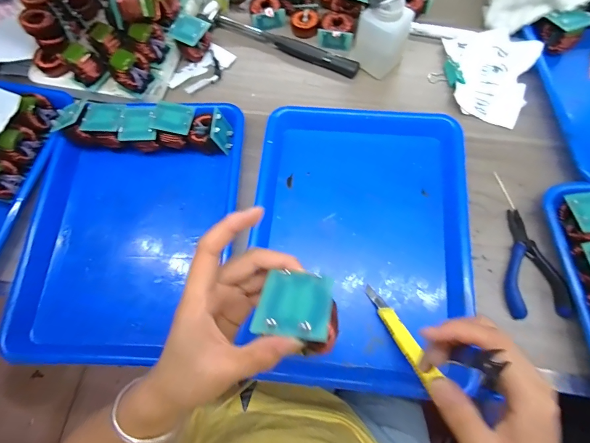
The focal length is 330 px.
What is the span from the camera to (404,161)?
426mm

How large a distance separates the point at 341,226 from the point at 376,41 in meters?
0.254

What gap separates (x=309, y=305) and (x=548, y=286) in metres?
0.327

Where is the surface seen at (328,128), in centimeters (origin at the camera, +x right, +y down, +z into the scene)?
(4.5, -12.5, 44.4)

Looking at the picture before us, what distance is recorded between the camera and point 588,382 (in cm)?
33.0

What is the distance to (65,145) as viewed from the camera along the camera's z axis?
0.452 metres

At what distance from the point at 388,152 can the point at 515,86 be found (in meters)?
0.211

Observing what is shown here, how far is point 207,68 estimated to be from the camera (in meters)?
0.514

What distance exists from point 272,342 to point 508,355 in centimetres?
13.2

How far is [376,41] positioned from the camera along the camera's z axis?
0.442 metres

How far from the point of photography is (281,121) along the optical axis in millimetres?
444

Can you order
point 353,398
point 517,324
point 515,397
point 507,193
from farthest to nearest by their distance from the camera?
point 353,398 > point 507,193 > point 517,324 > point 515,397

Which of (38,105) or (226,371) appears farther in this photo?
(38,105)

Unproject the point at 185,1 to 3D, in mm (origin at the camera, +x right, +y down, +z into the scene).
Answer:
(-171, -344, 522)

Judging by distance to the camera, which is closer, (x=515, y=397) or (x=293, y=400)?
(x=515, y=397)

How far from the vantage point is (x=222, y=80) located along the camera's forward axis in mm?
501

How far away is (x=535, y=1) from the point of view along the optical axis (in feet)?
1.493

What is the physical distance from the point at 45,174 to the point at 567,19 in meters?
0.722

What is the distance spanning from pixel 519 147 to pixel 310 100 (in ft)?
0.962

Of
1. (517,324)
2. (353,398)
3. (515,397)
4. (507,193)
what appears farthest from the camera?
(353,398)

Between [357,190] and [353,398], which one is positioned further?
[353,398]

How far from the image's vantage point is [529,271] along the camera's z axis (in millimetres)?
378

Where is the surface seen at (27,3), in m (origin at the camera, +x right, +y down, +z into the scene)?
(-0.359, -0.293, 0.451)
